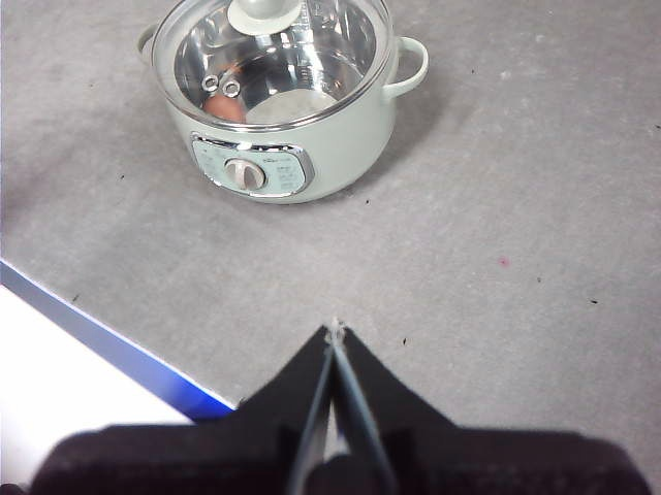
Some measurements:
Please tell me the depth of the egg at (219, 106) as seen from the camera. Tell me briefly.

0.502 m or so.

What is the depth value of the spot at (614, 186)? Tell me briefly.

Maybe 0.501 m.

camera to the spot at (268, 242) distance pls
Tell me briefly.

Close to 0.505 m.

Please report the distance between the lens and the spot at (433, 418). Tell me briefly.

0.084 m, roughly.

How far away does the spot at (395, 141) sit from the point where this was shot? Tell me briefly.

Close to 0.554 m.

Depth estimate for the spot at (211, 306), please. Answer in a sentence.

I'd say 0.475 m.

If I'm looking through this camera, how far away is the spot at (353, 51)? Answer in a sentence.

The camera is 0.505 m from the spot at (353, 51).

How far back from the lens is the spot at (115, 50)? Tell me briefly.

Close to 0.668 m.

